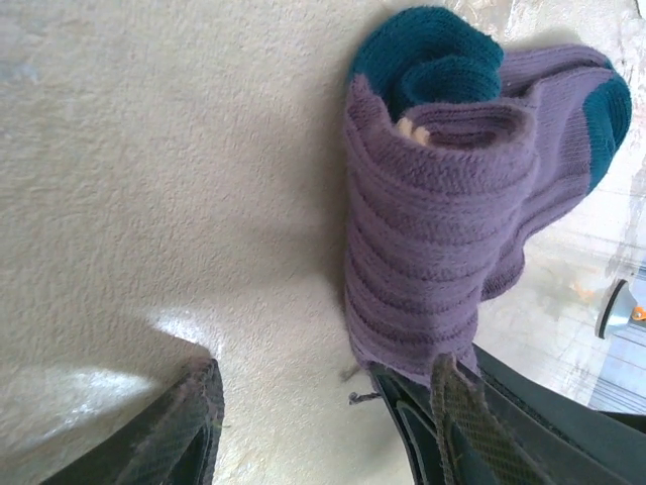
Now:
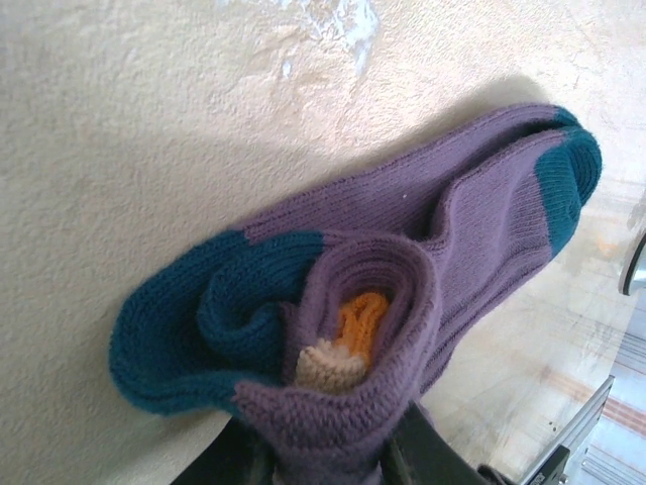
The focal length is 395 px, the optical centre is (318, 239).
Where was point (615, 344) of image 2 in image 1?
[589, 387]
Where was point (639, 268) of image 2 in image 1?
[614, 313]
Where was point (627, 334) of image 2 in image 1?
[600, 379]
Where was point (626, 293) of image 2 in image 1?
[601, 336]
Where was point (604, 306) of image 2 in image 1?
[581, 348]
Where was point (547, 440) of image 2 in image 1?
hidden
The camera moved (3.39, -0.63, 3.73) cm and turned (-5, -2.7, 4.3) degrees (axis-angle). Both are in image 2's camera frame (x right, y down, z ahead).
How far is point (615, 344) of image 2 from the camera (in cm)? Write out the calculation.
In image 1: (589, 387)
Lens distortion: small
Without the rotation = (589, 387) rotated by (5, 2.7, -4.3) degrees = (619, 332)
Disparity in y = 332 - 344 = -12 px
Pixels from centre = 332 - 239 = 93 px
Depth = (focal length × move down - pixels from centre × move ahead) / disparity = (395 × (-0.63) - 93 × 3.73) / (-12) = (-248.85 - 346.89) / (-12) = -595.74 / (-12) = 49.6 cm
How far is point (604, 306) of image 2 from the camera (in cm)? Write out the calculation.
In image 1: (581, 348)
Lens distortion: small
Without the rotation = (581, 348) rotated by (5, 2.7, -4.3) degrees = (610, 294)
Disparity in y = 294 - 306 = -12 px
Pixels from centre = 294 - 239 = 55 px
Depth = (focal length × move down - pixels from centre × move ahead) / disparity = (395 × (-0.63) - 55 × 3.73) / (-12) = (-248.85 - 205.15) / (-12) = -454 / (-12) = 37.8 cm
